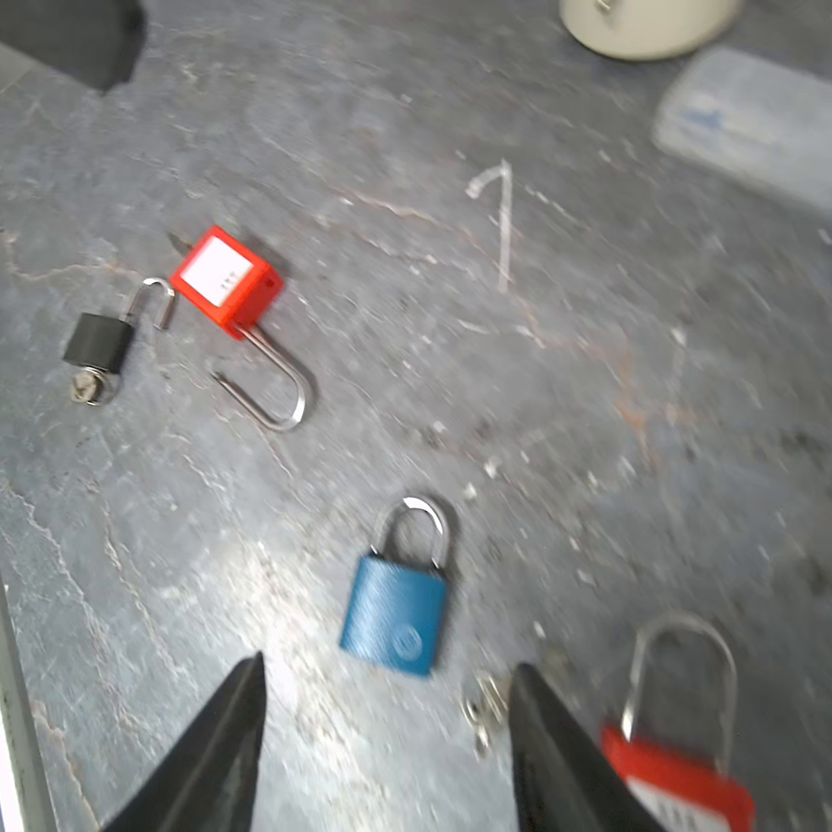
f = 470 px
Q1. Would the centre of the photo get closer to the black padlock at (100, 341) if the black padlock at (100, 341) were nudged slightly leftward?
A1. no

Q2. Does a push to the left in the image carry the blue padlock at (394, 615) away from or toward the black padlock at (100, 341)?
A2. toward

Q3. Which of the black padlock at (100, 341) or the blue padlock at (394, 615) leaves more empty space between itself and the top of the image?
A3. the blue padlock

